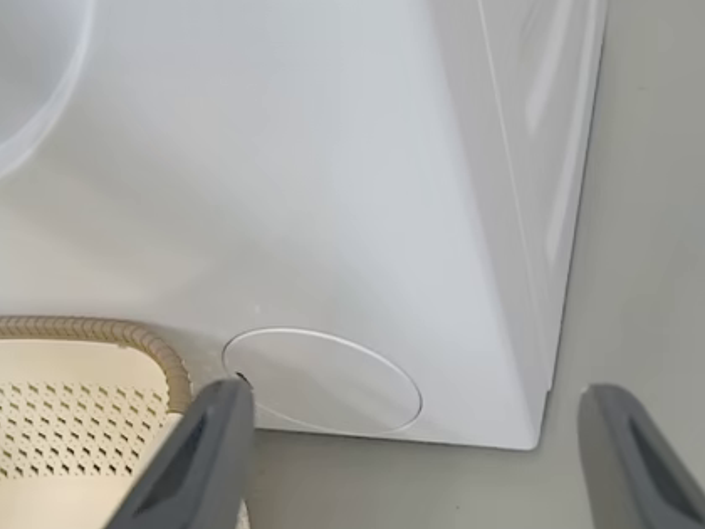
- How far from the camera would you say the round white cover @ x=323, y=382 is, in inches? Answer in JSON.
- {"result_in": 16.7}
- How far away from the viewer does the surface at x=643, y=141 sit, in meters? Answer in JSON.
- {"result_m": 0.570}
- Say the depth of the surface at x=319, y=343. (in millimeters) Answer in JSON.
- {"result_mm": 395}
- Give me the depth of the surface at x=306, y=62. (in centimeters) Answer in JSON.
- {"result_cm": 26.0}
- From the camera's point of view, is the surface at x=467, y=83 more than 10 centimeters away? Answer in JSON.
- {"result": true}
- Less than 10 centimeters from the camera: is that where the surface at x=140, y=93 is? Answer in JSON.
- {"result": false}
